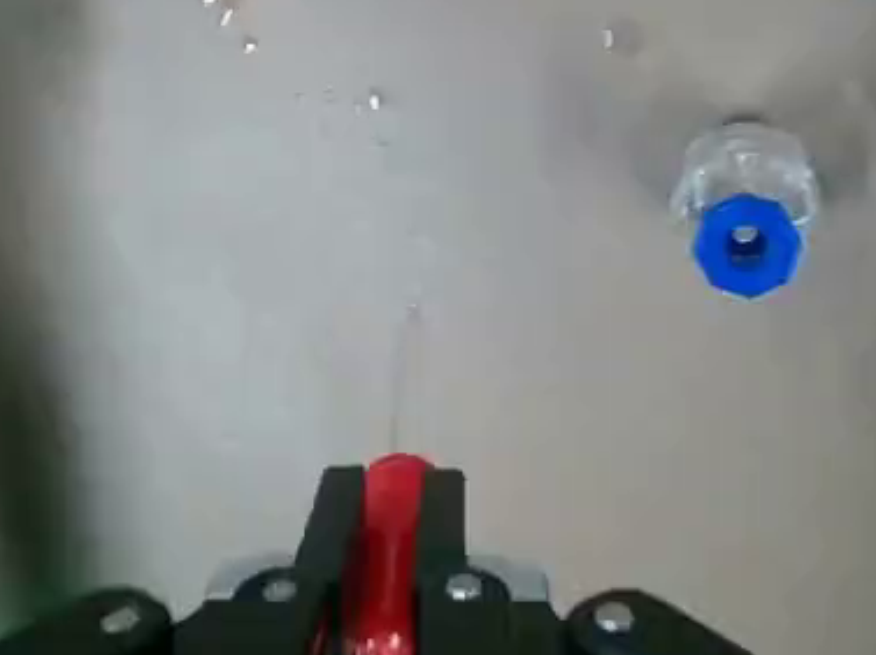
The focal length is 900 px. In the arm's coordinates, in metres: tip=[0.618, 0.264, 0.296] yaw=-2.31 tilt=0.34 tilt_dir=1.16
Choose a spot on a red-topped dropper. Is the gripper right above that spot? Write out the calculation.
Red-topped dropper: at (384, 558)
Where the gripper would land: (629, 180)
Error right in the picture ≈ 0.006 m, ignoring height (the point only appears left of the landing spot because of the viewpoint)
Error up in the picture ≈ 0.004 m
Picture right, in the arm's axes = (cos(yaw), sin(yaw)) = (cos(-2.31), sin(-2.31)) = (-0.674, -0.739)
Picture up, in the arm's axes = (-sin(yaw), cos(yaw)) = (0.739, -0.674)
Move = error right · picture right + error up · picture up = 0.006 · (-0.674, -0.739) + 0.004 · (0.739, -0.674) = (-0.001, -0.007) m
Target = tip + move = (0.618, 0.264) + (-0.001, -0.007) = (0.617, 0.257) m
Distance to move = √((-0.001)² + (-0.007)²) = 0.007 m
Lined up (within 0.02 m)? 0.007 < 0.02, so yes
